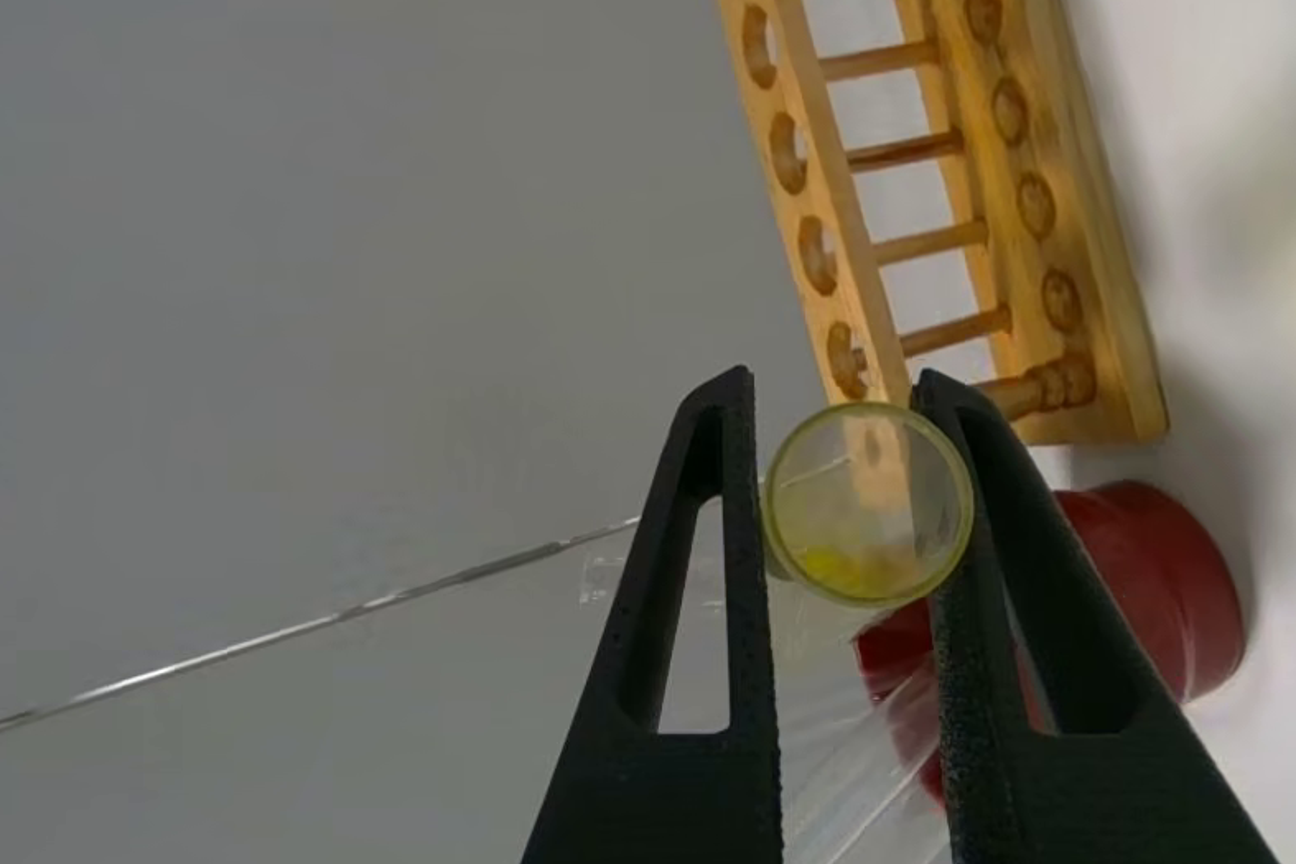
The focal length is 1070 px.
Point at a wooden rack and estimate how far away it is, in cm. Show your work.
Location: (985, 46)
Edges: (770, 189), (1089, 103)
Apparent size = √((1089 − 770)² + (189 − 103)²) = 330 px
Actual size ≈ 9.5 cm
Depth = focal length × actual size ÷ apparent size = 1070 × 9.5 ÷ 330 = 30.8 cm
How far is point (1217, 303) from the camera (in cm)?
28.2
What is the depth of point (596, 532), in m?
0.482
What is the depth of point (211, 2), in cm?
43.0
